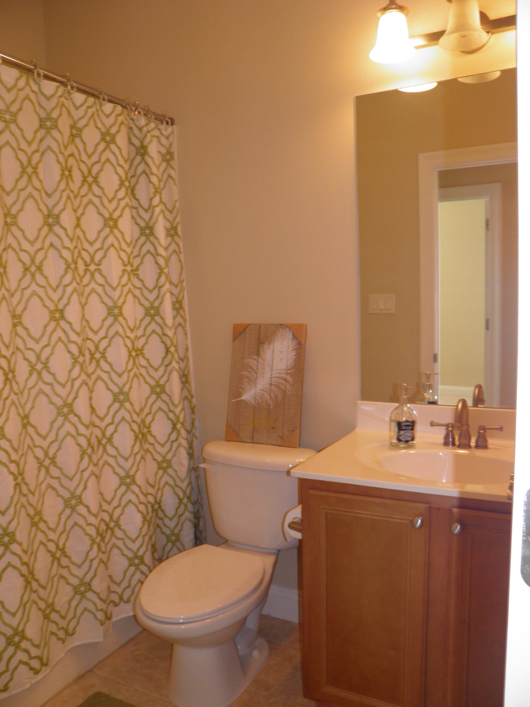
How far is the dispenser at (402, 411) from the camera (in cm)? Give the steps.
Edges: (402, 383), (402, 447)
Physical size ~ 20.4 cm
Size in the image = 447 - 383 = 64 px
Focal length ~ 570 px
Depth = focal length * physical size / size in the image = 570 * 20.4 / 64 = 181.7 cm
